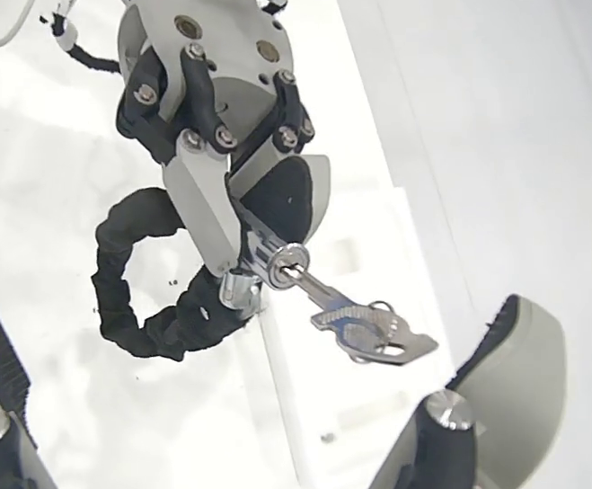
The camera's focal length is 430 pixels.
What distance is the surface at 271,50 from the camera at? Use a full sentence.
The image puts the surface at 271,50 at a depth of 20.7 cm.
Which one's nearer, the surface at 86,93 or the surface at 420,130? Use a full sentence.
Looking at the surface at 86,93 and the surface at 420,130, the camera sits closer to the surface at 86,93.
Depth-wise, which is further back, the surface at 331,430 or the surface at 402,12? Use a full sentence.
Seen from the camera, of the surface at 331,430 and the surface at 402,12 the further one is the surface at 402,12.
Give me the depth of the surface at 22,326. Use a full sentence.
The distance from the camera to the surface at 22,326 is 37.5 cm.
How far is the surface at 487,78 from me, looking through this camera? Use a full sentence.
The range from the camera to the surface at 487,78 is 166.1 cm.
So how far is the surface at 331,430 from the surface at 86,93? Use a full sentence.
Measured point to point, the surface at 331,430 and the surface at 86,93 are 45.2 cm apart.
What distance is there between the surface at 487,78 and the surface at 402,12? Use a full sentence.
The distance of the surface at 487,78 from the surface at 402,12 is about 38.8 cm.
